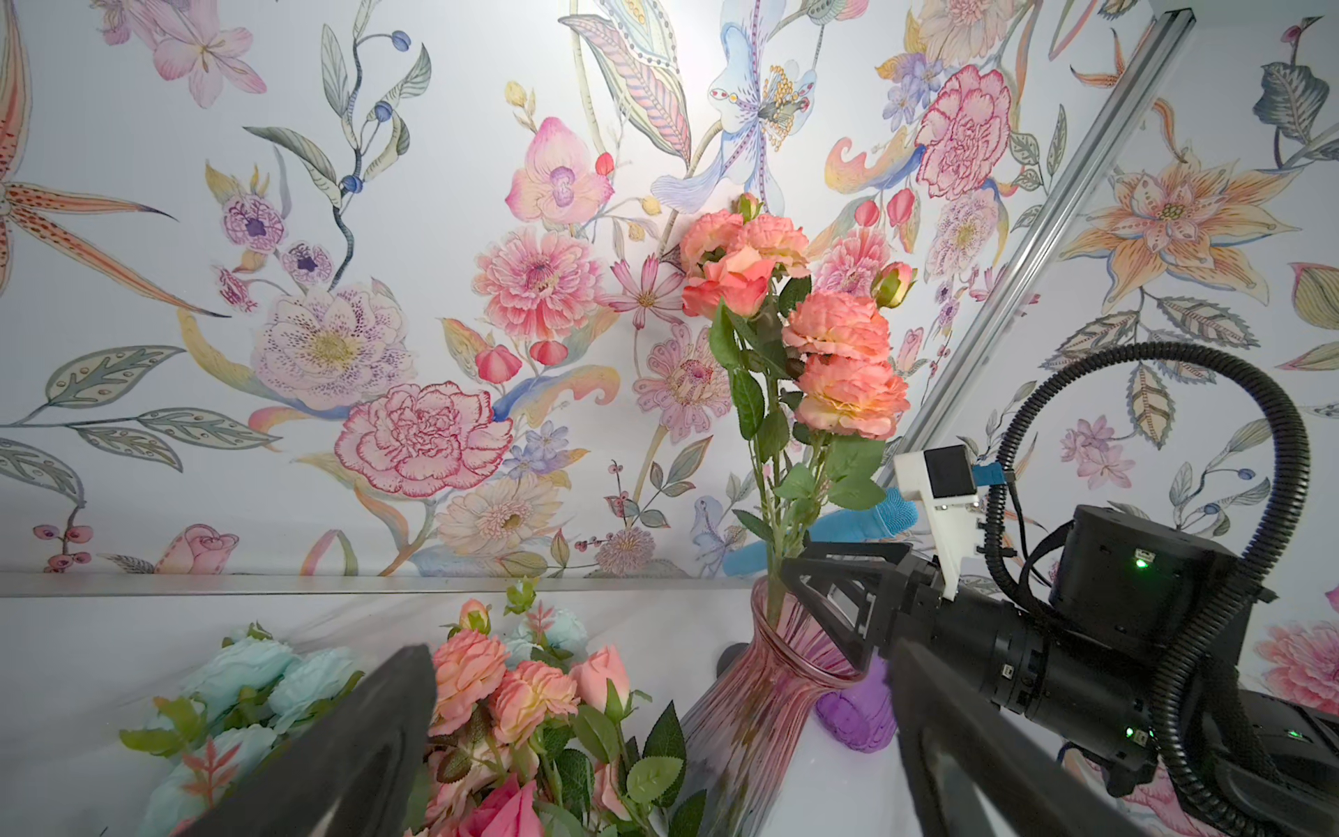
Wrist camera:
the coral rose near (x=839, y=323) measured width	4.3 cm.
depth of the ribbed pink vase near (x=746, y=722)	37.2 cm.
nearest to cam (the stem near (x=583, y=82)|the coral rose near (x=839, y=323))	The coral rose.
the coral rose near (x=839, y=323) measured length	6.8 cm.
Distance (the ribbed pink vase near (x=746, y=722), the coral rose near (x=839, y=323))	29.7 cm.
